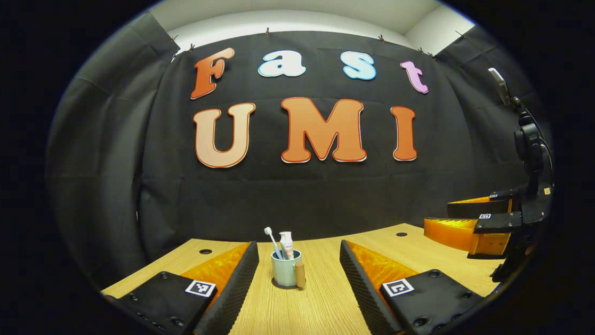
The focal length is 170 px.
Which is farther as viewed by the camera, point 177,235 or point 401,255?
point 177,235

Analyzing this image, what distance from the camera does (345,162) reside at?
0.746m

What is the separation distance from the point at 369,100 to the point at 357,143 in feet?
0.901

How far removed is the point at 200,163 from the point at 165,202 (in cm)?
29.4

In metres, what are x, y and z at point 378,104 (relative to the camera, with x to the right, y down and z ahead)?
(0.416, -0.373, 0.752)

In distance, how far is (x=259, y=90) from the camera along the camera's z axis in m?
0.707

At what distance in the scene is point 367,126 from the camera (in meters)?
0.749

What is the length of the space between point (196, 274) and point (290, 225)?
2.283 feet

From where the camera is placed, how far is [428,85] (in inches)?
30.33

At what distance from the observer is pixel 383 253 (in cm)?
50.0

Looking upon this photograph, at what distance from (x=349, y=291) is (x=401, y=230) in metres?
0.564

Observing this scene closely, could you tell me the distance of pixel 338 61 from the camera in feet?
2.393

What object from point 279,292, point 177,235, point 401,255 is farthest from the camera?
point 177,235

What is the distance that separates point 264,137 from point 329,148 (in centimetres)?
28.6

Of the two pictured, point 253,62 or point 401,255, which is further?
point 253,62

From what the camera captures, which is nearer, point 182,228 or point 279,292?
point 279,292

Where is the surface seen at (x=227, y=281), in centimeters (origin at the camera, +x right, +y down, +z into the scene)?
(-4.2, 7.7, 7.3)

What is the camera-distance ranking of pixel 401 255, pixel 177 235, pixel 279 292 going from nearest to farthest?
1. pixel 279 292
2. pixel 401 255
3. pixel 177 235

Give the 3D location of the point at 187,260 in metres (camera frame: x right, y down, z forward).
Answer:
(-0.414, 0.390, 0.448)

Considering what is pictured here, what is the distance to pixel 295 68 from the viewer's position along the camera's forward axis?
716mm

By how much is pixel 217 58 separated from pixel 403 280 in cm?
110.5

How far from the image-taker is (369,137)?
29.61 inches

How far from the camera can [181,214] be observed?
0.686 m
